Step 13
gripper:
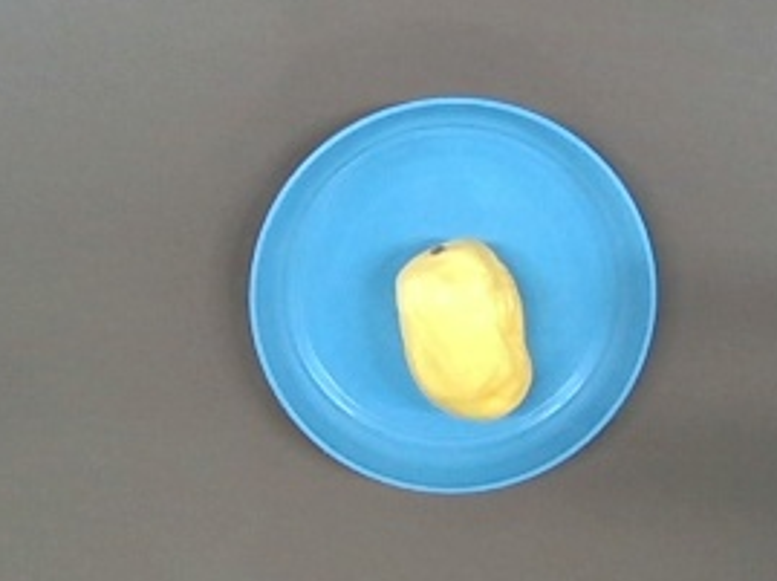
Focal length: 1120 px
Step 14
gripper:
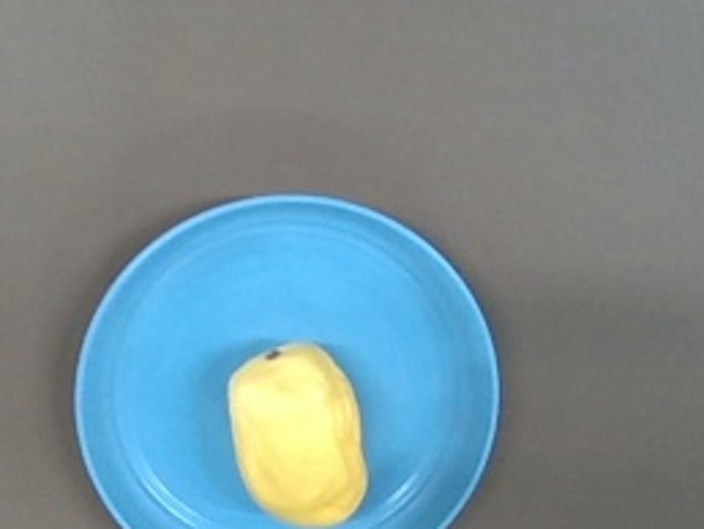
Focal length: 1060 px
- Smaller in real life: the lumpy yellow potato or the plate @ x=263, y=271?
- the lumpy yellow potato
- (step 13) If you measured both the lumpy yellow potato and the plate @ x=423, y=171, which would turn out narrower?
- the lumpy yellow potato
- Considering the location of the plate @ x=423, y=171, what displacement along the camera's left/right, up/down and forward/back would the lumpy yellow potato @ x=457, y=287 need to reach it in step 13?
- left: 1.6 cm, up: 5.6 cm and forward: 2.6 cm
